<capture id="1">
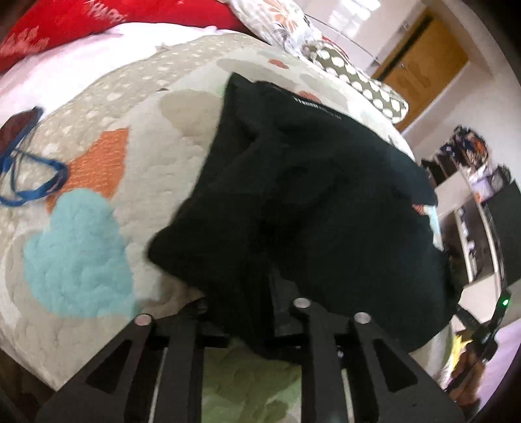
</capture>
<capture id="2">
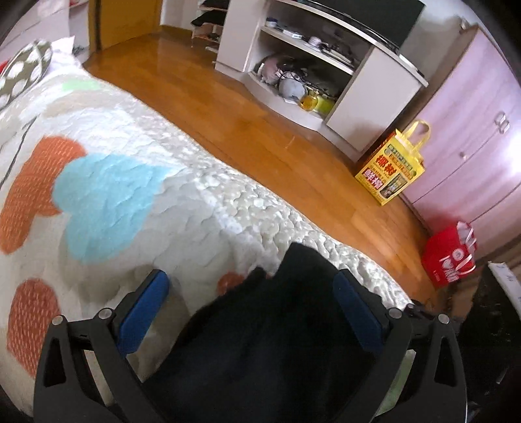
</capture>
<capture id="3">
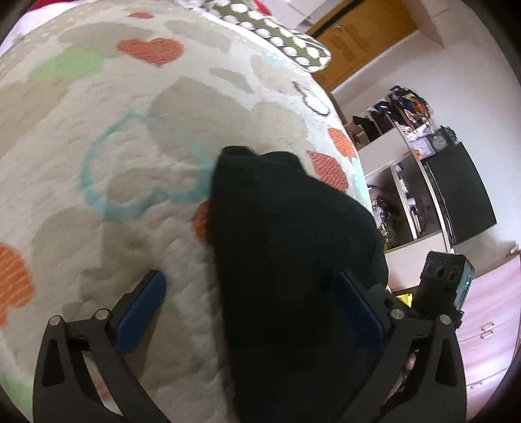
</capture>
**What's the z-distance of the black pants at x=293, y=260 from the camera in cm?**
11.6 cm.

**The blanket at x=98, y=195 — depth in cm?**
9.4 cm.

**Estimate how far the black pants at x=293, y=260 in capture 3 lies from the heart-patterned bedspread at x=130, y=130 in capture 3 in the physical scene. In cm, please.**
14.5 cm.

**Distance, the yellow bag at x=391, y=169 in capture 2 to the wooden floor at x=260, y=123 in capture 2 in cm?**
71.9 cm.

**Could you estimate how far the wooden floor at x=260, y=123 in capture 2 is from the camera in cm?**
100.1 cm.

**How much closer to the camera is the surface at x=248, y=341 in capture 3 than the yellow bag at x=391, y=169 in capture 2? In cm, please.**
69.8 cm.

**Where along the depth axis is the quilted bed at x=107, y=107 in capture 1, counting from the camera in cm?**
14.7 cm.

